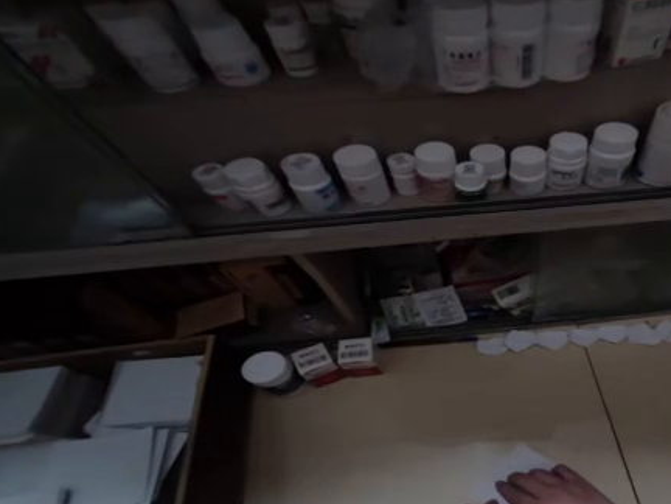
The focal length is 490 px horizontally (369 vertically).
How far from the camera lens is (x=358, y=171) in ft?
1.452

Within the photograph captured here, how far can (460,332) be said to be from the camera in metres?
0.659

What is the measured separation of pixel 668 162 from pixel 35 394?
75.6cm

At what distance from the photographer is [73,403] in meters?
0.712

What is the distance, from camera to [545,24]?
0.325 m

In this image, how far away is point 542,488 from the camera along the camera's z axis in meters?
0.442

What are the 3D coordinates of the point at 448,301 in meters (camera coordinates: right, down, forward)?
(0.153, 0.090, 0.672)

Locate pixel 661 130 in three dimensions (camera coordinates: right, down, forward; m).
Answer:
(0.263, -0.137, 0.361)

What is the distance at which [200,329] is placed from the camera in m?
0.784

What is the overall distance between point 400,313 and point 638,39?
19.35 inches

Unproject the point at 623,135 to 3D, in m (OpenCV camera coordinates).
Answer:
(0.234, -0.132, 0.374)

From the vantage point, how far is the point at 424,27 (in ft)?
1.143

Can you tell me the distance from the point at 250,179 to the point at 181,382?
1.189ft

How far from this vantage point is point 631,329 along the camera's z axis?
59.1cm

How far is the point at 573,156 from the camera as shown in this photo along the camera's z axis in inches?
15.44

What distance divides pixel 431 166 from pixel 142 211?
24.5cm
